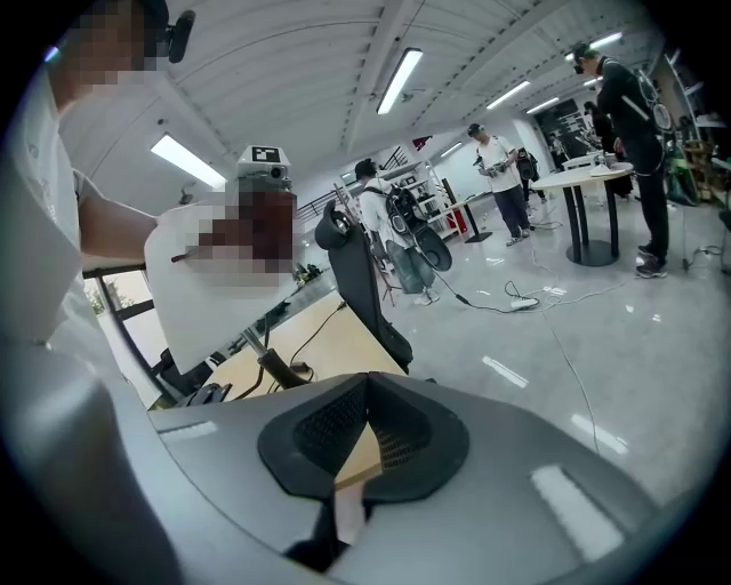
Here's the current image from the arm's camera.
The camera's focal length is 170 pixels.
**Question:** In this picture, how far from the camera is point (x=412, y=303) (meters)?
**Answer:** 2.077 m.

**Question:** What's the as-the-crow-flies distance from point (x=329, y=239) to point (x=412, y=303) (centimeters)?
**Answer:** 157.0 cm.

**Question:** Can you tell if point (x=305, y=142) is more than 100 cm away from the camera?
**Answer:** Yes.

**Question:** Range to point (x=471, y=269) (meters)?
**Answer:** 2.045 m.

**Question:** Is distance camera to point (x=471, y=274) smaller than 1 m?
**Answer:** No.

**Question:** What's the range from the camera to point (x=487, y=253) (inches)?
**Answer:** 85.5 in.

